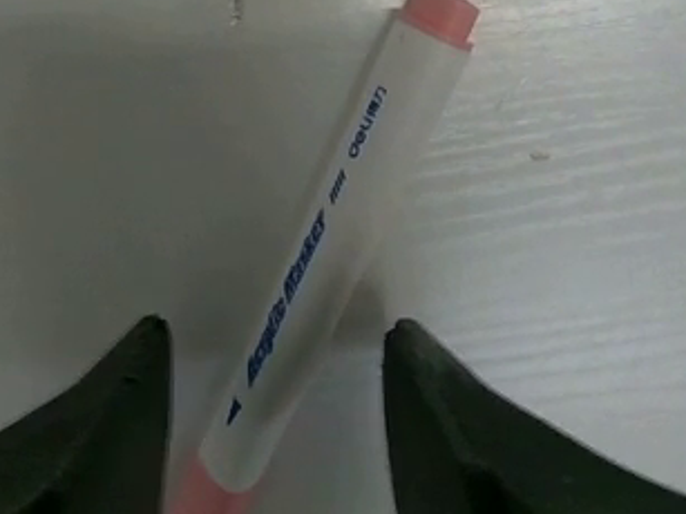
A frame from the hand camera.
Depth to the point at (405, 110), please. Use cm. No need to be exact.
15 cm

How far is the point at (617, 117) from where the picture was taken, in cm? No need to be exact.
15 cm

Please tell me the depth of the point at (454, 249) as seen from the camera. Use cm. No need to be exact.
16 cm

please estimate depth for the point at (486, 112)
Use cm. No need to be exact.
15 cm

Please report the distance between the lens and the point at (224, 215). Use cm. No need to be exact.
15 cm

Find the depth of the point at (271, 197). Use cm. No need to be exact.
15 cm

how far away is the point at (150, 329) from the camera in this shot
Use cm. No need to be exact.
13 cm

